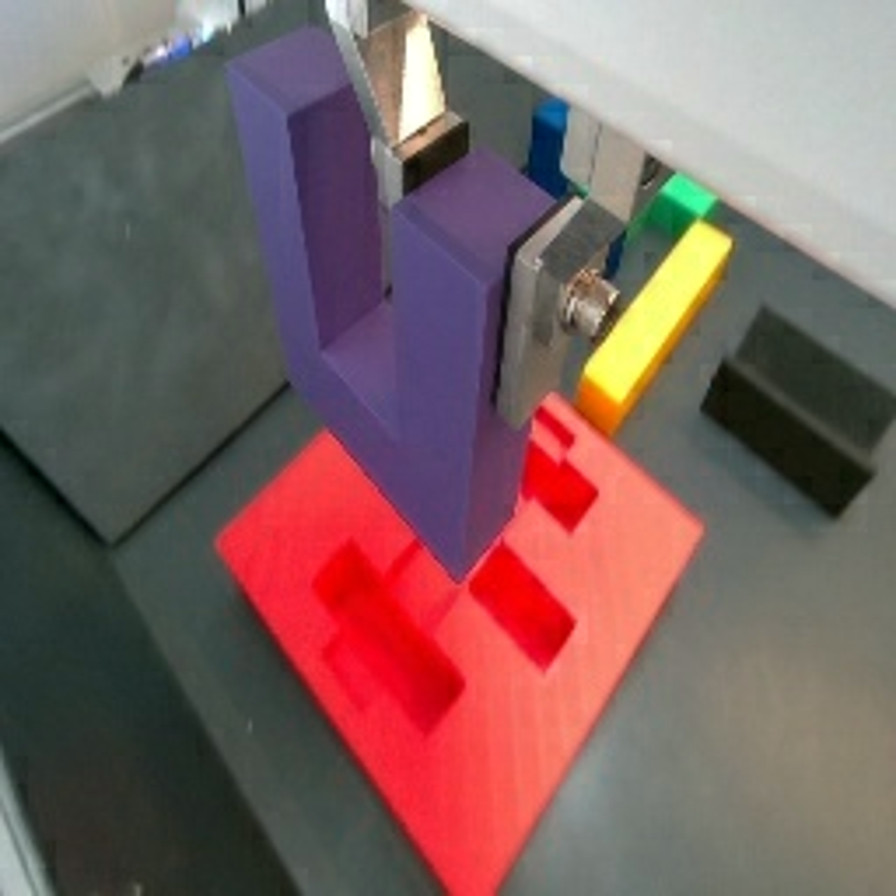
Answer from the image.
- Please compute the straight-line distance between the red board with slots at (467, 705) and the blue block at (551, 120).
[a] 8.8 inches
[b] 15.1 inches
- b
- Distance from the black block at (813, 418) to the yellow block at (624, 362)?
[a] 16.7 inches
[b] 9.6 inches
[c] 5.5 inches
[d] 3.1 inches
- c
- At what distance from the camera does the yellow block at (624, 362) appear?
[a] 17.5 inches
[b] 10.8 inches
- a
